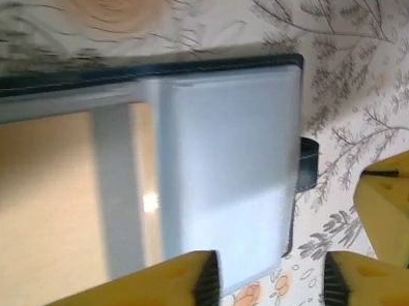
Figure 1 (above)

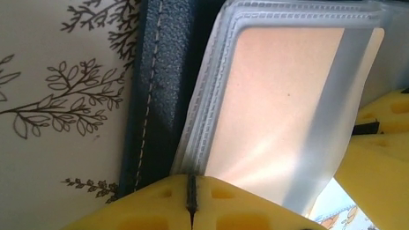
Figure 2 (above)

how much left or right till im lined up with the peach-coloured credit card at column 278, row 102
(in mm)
24 millimetres right
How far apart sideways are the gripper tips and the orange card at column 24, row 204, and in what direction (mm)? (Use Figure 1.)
66 millimetres left
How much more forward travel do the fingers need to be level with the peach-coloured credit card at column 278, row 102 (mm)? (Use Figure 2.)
About 11 millimetres
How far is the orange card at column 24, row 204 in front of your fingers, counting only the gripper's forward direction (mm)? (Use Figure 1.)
About 17 millimetres
